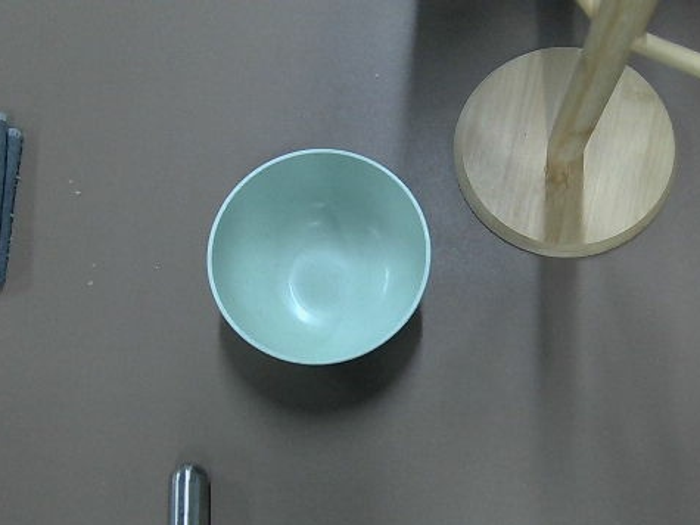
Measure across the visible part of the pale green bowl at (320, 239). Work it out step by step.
True size ≈ 13.3 cm
Opposite edges: (208, 256), (429, 256)
Size in the image = 429 − 208 = 221 px
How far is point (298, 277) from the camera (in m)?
0.456
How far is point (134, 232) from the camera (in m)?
0.474
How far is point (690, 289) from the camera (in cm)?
45.1
